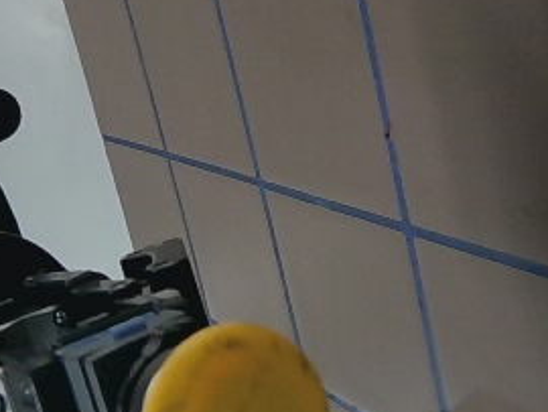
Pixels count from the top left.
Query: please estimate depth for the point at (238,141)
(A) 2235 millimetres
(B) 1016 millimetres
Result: (B)
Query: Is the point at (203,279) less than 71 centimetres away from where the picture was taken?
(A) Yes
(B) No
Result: (B)
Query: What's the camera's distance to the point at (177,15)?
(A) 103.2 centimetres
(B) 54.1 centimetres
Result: (A)
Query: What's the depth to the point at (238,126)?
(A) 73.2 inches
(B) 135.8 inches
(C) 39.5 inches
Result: (C)
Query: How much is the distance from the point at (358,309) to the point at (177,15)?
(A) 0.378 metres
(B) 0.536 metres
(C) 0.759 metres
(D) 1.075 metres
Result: (A)
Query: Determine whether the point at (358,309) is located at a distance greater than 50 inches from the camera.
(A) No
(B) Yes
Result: (A)
